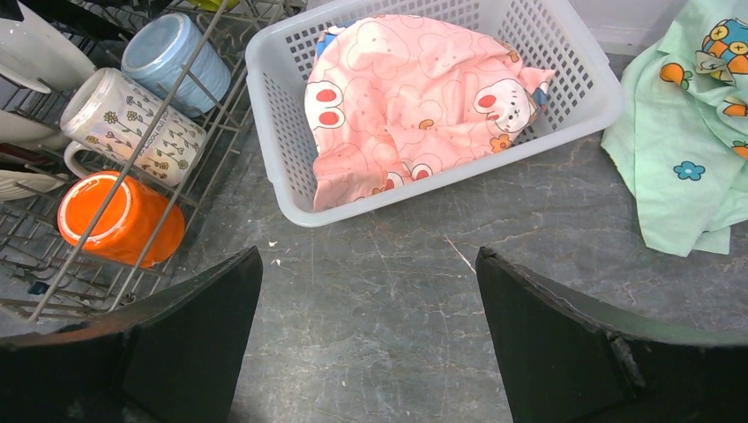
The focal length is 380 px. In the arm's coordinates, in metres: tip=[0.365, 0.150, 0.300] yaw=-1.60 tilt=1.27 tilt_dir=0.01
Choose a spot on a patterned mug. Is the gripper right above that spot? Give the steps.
Patterned mug: pixel (113, 106)
Spot straight below the gripper: (409, 325)
Offset right in the picture: about -0.276 m
Offset up in the picture: about 0.200 m
Picture right, in the arm's axes = (cos(yaw), sin(yaw)) = (cos(-1.60), sin(-1.60)) = (-0.029, -1.000)
Picture up, in the arm's axes = (-sin(yaw), cos(yaw)) = (1.000, -0.029)
Move = offset right * picture right + offset up * picture up = -0.276 * (-0.029, -1.000) + 0.200 * (1.000, -0.029) = (0.208, 0.270) m
Target = tip + move = (0.365, 0.150) + (0.208, 0.270) = (0.573, 0.420) m
Distance to move = sqrt(0.208^2 + 0.270^2) = 0.341 m
Lined up (within 0.02 m)? 0.341 >= 0.02, so no
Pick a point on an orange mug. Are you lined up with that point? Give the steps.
Orange mug: pixel (125, 226)
Spot straight below the gripper: (409, 325)
Offset right in the picture: about -0.264 m
Offset up in the picture: about 0.084 m
Picture right, in the arm's axes = (cos(yaw), sin(yaw)) = (cos(-1.60), sin(-1.60)) = (-0.029, -1.000)
Picture up, in the arm's axes = (-sin(yaw), cos(yaw)) = (1.000, -0.029)
Move = offset right * picture right + offset up * picture up = -0.264 * (-0.029, -1.000) + 0.084 * (1.000, -0.029) = (0.092, 0.262) m
Target = tip + move = (0.365, 0.150) + (0.092, 0.262) = (0.457, 0.412) m
Distance to move = sqrt(0.092^2 + 0.262^2) = 0.278 m
Lined up (within 0.02 m)? 0.278 >= 0.02, so no
